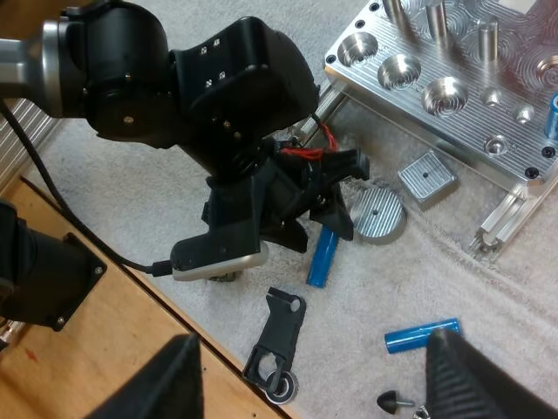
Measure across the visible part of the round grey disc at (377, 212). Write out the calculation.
Real size ≈ 5.3 cm
Edges: (371, 189), (385, 243)
Size in pixels = √((385 - 371)² + (243 - 189)²) = 56 px
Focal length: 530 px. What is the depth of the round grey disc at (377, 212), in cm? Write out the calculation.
Distance from the camera = focal length · real size / size in pixels = 530 · 5.3 / 56 = 50.2 cm
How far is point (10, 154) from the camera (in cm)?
71.5
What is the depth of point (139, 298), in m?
0.59
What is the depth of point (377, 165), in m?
0.55
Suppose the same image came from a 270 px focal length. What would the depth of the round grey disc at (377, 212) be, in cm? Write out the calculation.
Distance from the camera = focal length · real size / size in pixels = 270 · 5.3 / 56 = 25.6 cm
